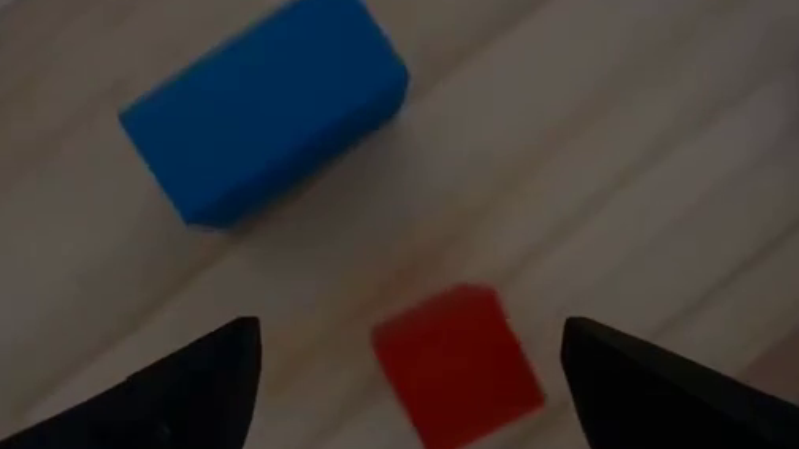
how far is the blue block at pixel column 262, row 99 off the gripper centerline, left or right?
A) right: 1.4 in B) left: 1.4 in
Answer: B
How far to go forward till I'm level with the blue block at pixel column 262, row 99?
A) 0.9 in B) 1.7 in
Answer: A
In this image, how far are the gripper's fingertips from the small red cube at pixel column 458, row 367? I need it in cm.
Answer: 1.2 cm.
